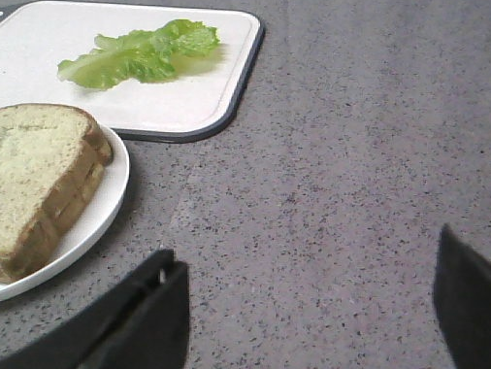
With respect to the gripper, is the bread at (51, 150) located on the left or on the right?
left
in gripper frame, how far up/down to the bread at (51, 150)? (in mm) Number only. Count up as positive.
-51
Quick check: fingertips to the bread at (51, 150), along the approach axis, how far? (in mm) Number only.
223
